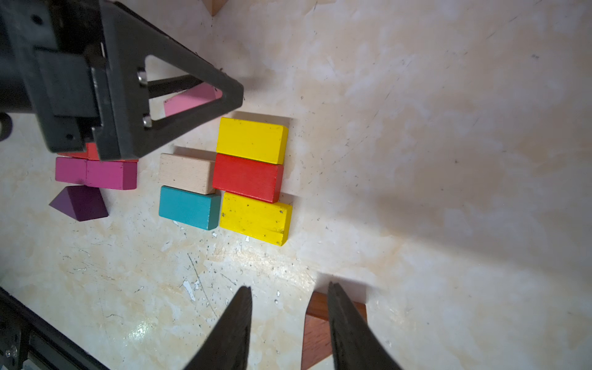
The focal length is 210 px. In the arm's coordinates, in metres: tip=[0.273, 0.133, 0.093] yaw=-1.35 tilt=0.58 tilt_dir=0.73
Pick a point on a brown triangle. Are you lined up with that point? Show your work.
Brown triangle: pixel (315, 329)
Spot straight below the gripper: (320, 246)
Offset right in the image ≈ 0.000 m
Offset up in the image ≈ -0.048 m
Image right, in the arm's axes = (cos(yaw), sin(yaw)) = (cos(-1.35), sin(-1.35)) = (0.219, -0.976)
Image up, in the arm's axes = (-sin(yaw), cos(yaw)) = (0.976, 0.219)
Move = offset right × image right + offset up × image up = 0.000 × (0.219, -0.976) + (-0.048) × (0.976, 0.219) = (-0.047, -0.011) m
New position = tip + move = (0.273, 0.133) + (-0.047, -0.011) = (0.226, 0.122) m
Length of the move = √((-0.047)² + (-0.011)²) = 0.048 m
Lined up (within 0.02 m)? 0.048 ≥ 0.02, so no
